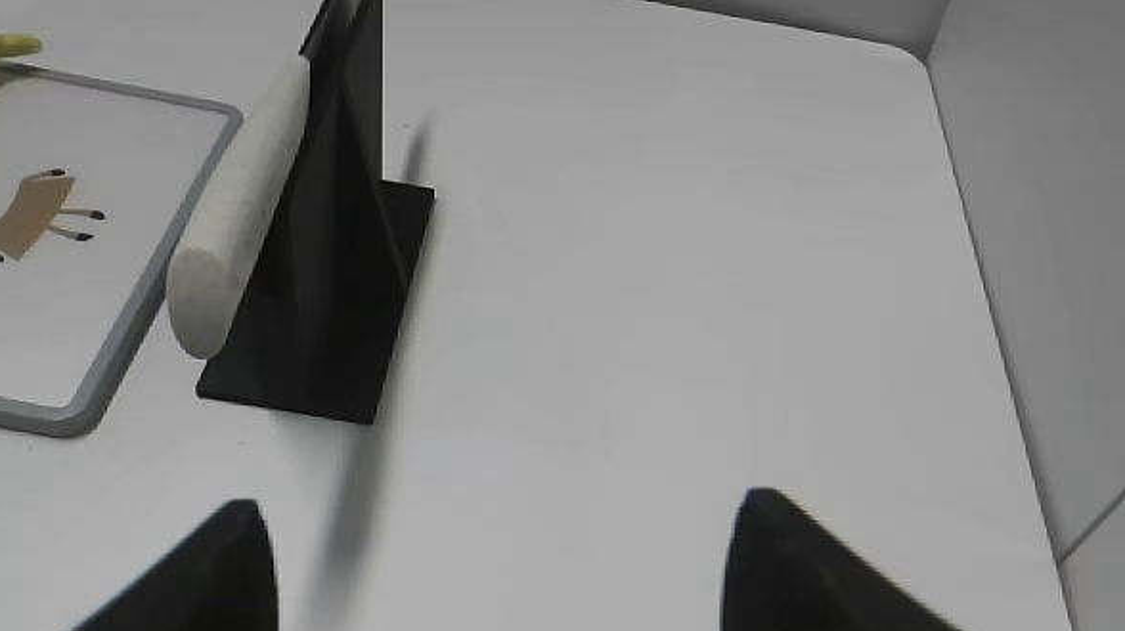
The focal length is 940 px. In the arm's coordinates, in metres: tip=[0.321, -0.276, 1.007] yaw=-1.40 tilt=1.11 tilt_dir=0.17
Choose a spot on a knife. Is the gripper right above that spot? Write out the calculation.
Knife: at (240, 205)
Spot straight below the gripper: below the picture
Error right in the picture ≈ -0.075 m
Error up in the picture ≈ 0.159 m
Picture right, in the arm's axes = (cos(yaw), sin(yaw)) = (cos(-1.40), sin(-1.40)) = (0.170, -0.985)
Picture up, in the arm's axes = (-sin(yaw), cos(yaw)) = (0.985, 0.170)
Move = error right · picture right + error up · picture up = -0.075 · (0.170, -0.985) + 0.159 · (0.985, 0.170) = (0.144, 0.101) m
Target = tip + move = (0.321, -0.276) + (0.144, 0.101) = (0.465, -0.175) m
Distance to move = √(0.144² + 0.101²) = 0.176 m
Lined up (within 0.02 m)? 0.176 ≥ 0.02, so no
